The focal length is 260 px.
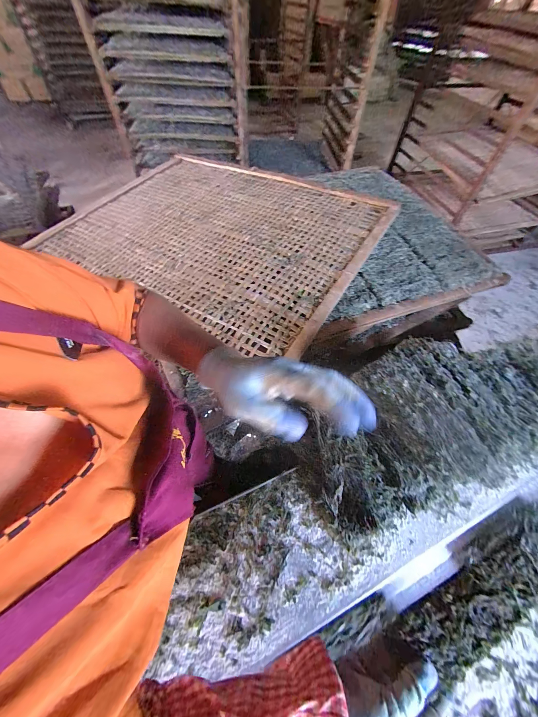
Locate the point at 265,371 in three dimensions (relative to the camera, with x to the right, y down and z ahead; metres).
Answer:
(-0.003, 0.011, 0.230)

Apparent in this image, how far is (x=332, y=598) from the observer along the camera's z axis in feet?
1.344

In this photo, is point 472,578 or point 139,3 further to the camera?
point 139,3

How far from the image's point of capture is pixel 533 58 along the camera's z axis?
5.189ft

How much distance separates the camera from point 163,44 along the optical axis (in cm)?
166.9

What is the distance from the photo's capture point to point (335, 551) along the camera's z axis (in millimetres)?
443

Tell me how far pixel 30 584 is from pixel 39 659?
3.6cm

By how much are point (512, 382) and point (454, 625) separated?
0.546 m

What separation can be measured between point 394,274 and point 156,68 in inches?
89.66

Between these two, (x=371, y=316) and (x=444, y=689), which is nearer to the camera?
(x=444, y=689)

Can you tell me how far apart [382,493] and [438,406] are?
172 mm

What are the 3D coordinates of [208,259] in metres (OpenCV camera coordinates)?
(-0.173, -0.284, 0.735)

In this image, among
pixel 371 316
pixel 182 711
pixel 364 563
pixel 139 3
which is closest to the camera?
pixel 182 711

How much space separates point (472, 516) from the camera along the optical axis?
0.480m

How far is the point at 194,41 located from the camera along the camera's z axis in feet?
5.315

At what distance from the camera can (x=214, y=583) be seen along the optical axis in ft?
1.357

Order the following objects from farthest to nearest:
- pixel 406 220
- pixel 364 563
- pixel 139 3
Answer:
1. pixel 139 3
2. pixel 406 220
3. pixel 364 563

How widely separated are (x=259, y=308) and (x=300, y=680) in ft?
1.911

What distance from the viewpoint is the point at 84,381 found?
23.2 cm

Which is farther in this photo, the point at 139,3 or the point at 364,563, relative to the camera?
the point at 139,3

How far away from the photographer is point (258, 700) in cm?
26.1

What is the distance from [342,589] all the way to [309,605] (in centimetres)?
5.8

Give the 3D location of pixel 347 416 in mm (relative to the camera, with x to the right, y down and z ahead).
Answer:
(61, 46, 199)
